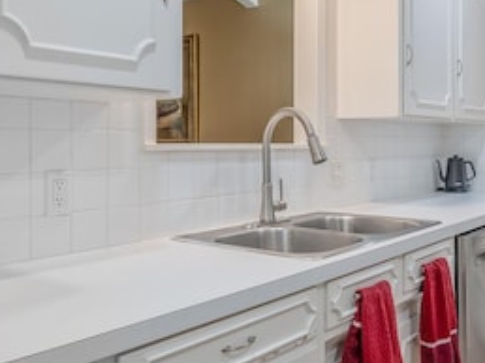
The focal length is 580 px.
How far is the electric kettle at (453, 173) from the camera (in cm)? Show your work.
Opposite edges: (436, 173), (477, 173)
Physical span ~ 24.0 cm
Span in pixels = 477 - 436 = 41 px
Depth = focal length * physical span / span in pixels = 580 * 24.0 / 41 = 339.5 cm
